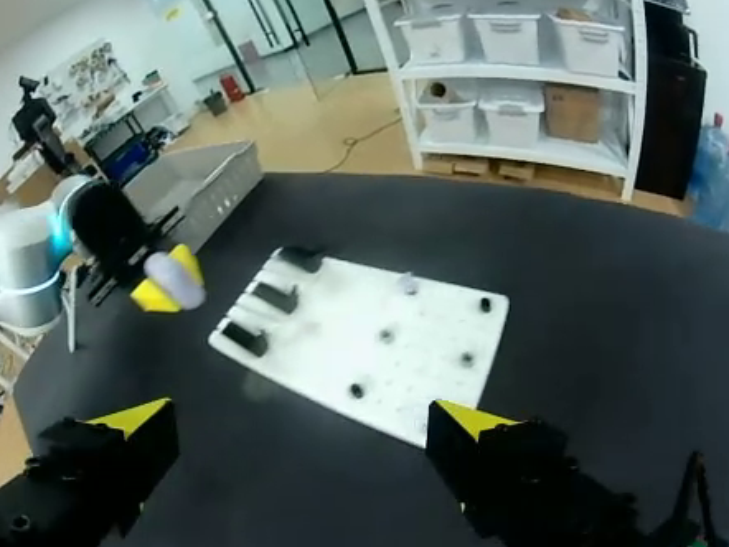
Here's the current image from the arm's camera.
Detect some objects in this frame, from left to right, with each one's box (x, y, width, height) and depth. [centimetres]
- gray plastic bin: [125, 142, 137, 110]; 52.9 cm
- white plastic board: [208, 255, 300, 191]; 31.9 cm
- white storage bin: [394, 7, 71, 56]; 112.6 cm
- white metal shelf: [397, 59, 240, 35]; 96.8 cm
- white storage bin: [417, 84, 60, 59]; 143.3 cm
- white metal shelf: [419, 130, 209, 48]; 121.6 cm
- cardboard box: [422, 155, 32, 20]; 171.3 cm
- white storage bin: [468, 2, 73, 64]; 94.4 cm
- white storage bin: [478, 82, 66, 66]; 121.7 cm
- cardboard box: [544, 84, 58, 59]; 113.7 cm

